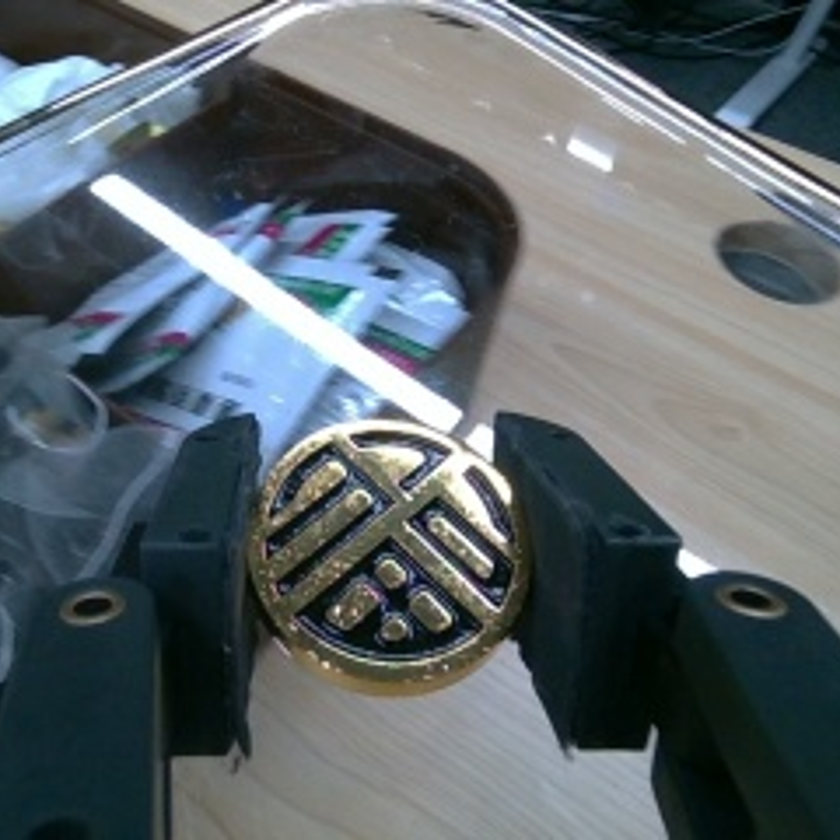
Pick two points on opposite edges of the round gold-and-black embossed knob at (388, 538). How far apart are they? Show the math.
True span ≈ 3.1 cm
Endpoints: (388, 421), (388, 691)
Apparent span = 691 − 421 = 270 px
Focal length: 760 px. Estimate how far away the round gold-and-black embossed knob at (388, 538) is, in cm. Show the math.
Depth = focal length × true span / apparent span = 760 × 3.1 / 270 = 8.7 cm
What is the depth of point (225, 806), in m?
0.180
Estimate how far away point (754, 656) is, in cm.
6.0
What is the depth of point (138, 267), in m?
0.236
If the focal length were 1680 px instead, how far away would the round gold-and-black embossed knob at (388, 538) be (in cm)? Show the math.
Depth = focal length × true span / apparent span = 1680 × 3.1 / 270 = 19.3 cm
